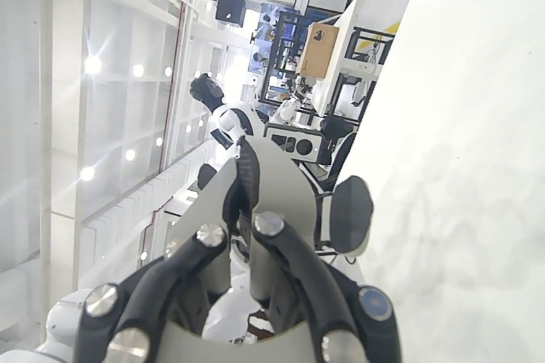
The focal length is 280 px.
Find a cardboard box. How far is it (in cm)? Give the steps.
Position in the image: (314, 61)
Opposite edges: (310, 76), (325, 24)
Size in pixels = sqrt((325 - 310)^2 + (76 - 24)^2) = 54 px
True size ≈ 32.1 cm
Distance = focal length * true size / size in pixels = 280 * 32.1 / 54 = 166.4 cm
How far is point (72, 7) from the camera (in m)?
3.095
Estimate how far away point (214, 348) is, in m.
0.060
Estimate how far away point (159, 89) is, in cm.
511.2
